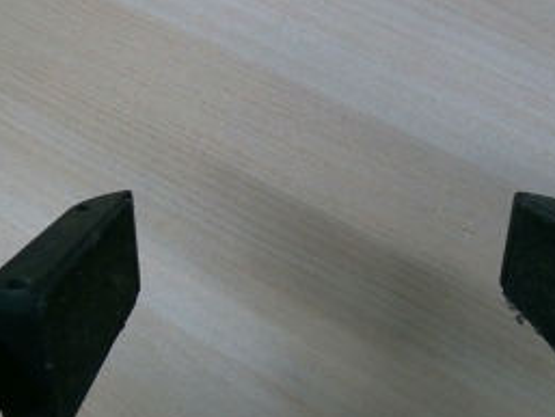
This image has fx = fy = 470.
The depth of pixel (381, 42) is 13.9 centimetres.
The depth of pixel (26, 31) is 15.7 centimetres.
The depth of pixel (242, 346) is 13.7 centimetres.
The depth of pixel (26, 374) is 6.5 centimetres.
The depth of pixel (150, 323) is 14.2 centimetres.
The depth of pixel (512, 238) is 9.3 centimetres.
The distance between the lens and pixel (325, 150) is 13.8 centimetres.
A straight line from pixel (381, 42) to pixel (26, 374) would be 12.3 centimetres long.
